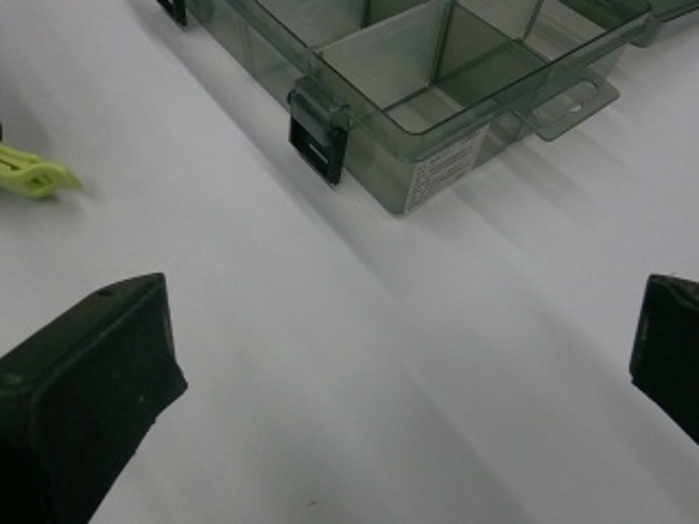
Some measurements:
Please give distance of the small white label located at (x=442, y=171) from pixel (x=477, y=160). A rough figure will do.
0.02 metres.
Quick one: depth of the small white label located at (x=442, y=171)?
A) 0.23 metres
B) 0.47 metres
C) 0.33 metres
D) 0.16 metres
D
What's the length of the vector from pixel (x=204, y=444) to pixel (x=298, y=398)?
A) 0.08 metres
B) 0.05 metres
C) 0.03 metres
C
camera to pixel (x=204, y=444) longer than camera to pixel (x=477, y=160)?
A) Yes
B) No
B
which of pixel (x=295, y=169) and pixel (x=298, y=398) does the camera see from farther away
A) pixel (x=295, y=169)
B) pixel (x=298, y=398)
A
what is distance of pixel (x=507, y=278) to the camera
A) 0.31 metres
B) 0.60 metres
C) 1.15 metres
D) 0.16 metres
D
